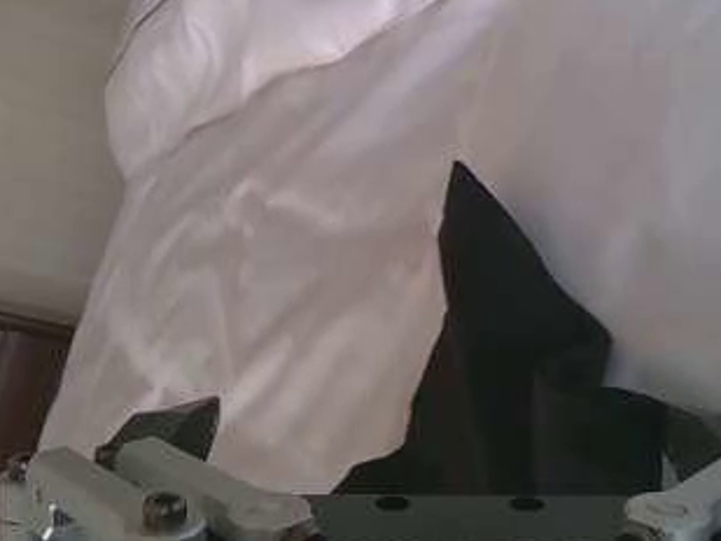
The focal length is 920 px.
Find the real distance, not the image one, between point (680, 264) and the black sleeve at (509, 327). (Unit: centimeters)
6.2 centimetres
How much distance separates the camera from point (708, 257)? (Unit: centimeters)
24.4 centimetres
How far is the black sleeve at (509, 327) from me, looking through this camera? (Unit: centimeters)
29.5 centimetres
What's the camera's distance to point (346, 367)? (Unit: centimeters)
47.2 centimetres
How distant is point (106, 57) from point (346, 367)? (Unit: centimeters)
318.4 centimetres
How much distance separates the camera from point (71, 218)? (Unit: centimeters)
338.6 centimetres
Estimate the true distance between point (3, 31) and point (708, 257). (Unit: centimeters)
343.1 centimetres
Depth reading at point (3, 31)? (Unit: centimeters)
326.8 centimetres
